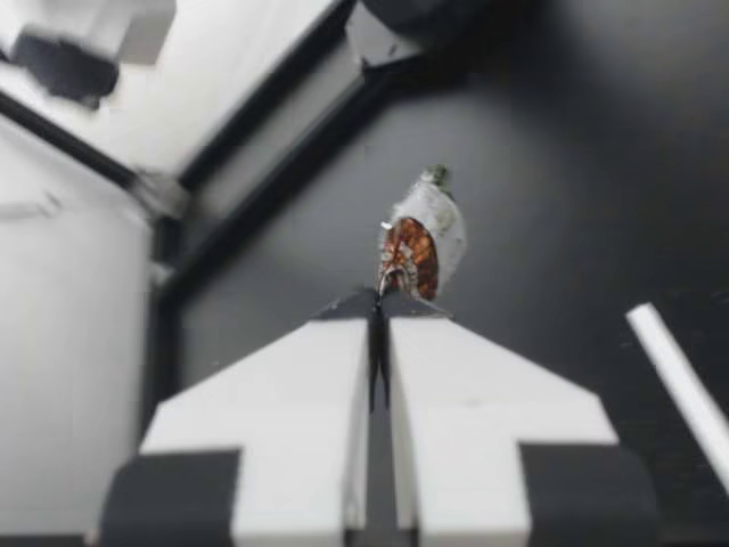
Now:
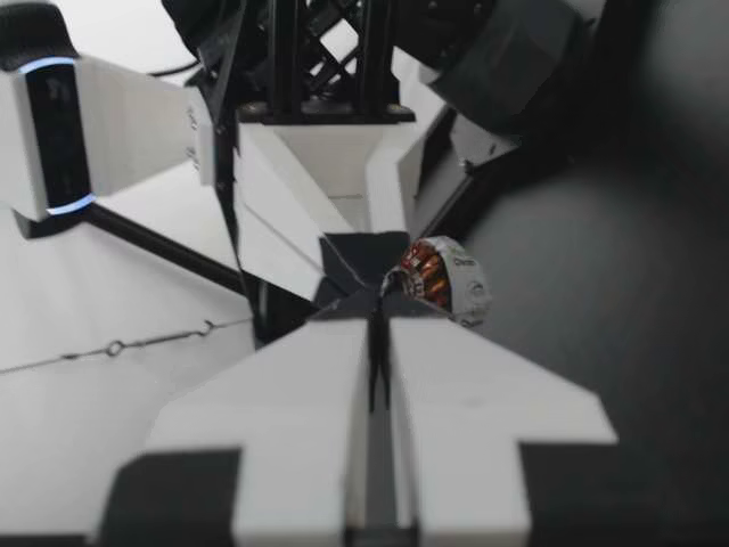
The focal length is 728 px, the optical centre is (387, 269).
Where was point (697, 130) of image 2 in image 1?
[611, 62]
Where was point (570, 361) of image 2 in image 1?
[454, 287]
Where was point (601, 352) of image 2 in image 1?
[488, 282]
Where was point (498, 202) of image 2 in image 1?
[391, 108]
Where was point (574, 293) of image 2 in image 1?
[465, 217]
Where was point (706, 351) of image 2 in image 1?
[596, 294]
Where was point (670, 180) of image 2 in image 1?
[577, 112]
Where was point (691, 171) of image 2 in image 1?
[601, 105]
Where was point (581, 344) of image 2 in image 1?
[467, 271]
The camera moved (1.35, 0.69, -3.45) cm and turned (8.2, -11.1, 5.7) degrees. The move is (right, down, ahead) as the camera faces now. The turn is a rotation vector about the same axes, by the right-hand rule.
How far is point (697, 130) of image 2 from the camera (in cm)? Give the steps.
Match in image 1: (611, 62)
Lens distortion: small
Corrected for the turn = (611, 62) rotated by (-8.2, 11.1, -5.7) degrees = (748, 130)
Parallax in x = 748 - 697 = 51 px
Pixels from centre = 748 - 387 = 361 px
Depth = (focal length * move right - pixels from centre * move ahead) / parallax = (728 * 1.35 - 361 * (-3.45)) / 51 = (982.8 - (-1245.45)) / 51 = 2228.25 / 51 = 43.7 cm
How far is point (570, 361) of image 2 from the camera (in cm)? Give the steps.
Match in image 1: (454, 287)
Lens distortion: small
Corrected for the turn = (454, 287) rotated by (-8.2, 11.1, -5.7) degrees = (610, 381)
Parallax in x = 610 - 570 = 40 px
Pixels from centre = 610 - 387 = 223 px
Depth = (focal length * move right - pixels from centre * move ahead) / parallax = (728 * 1.35 - 223 * (-3.45)) / 40 = (982.8 - (-769.35)) / 40 = 1752.15 / 40 = 43.8 cm
